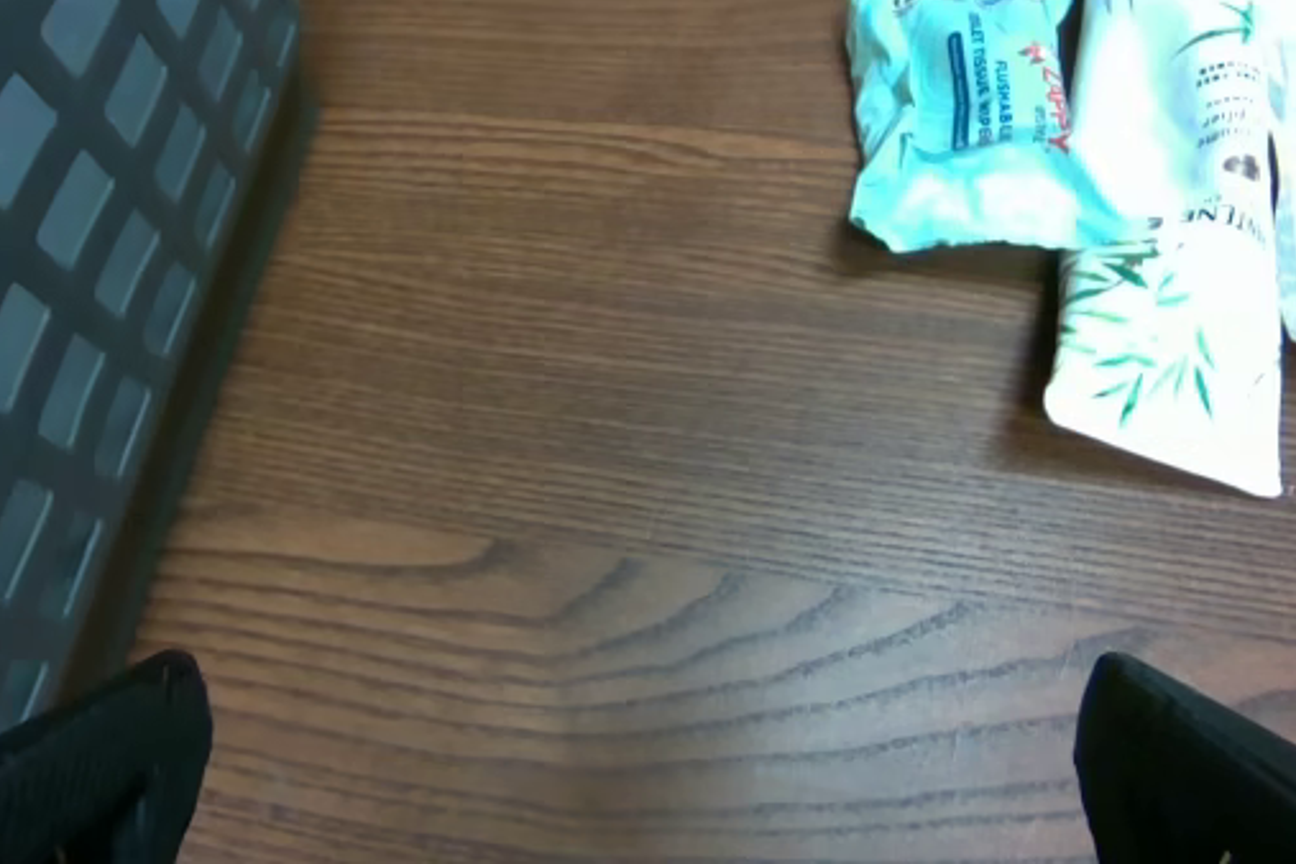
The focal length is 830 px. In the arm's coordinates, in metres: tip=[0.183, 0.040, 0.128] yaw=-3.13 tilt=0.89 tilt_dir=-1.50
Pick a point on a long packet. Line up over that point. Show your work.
Long packet: pixel (1164, 387)
Where the gripper would land: (666, 749)
Gap right in the picture ≈ 0.137 m
Gap up in the picture ≈ 0.090 m
Picture right, in the arm's axes = (cos(yaw), sin(yaw)) = (cos(-3.13), sin(-3.13)) = (-1.000, -0.012)
Picture up, in the arm's axes = (-sin(yaw), cos(yaw)) = (0.012, -1.000)
Move = gap right · picture right + gap up · picture up = 0.137 · (-1.000, -0.012) + 0.090 · (0.012, -1.000) = (-0.136, -0.092) m
New position = tip + move = (0.183, 0.040) + (-0.136, -0.092) = (0.047, -0.052) m
Length of the move = √((-0.136)² + (-0.092)²) = 0.164 m
Already lined up (within 0.02 m)? 0.164 ≥ 0.02, so no
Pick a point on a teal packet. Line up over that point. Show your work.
Teal packet: pixel (970, 177)
Where the gripper would land: (666, 749)
Gap right in the picture ≈ 0.095 m
Gap up in the picture ≈ 0.159 m
Picture right, in the arm's axes = (cos(yaw), sin(yaw)) = (cos(-3.13), sin(-3.13)) = (-1.000, -0.012)
Picture up, in the arm's axes = (-sin(yaw), cos(yaw)) = (0.012, -1.000)
Move = gap right · picture right + gap up · picture up = 0.095 · (-1.000, -0.012) + 0.159 · (0.012, -1.000) = (-0.093, -0.160) m
New position = tip + move = (0.183, 0.040) + (-0.093, -0.160) = (0.090, -0.120) m
Length of the move = √((-0.093)² + (-0.160)²) = 0.185 m
Already lined up (within 0.02 m)? 0.185 ≥ 0.02, so no
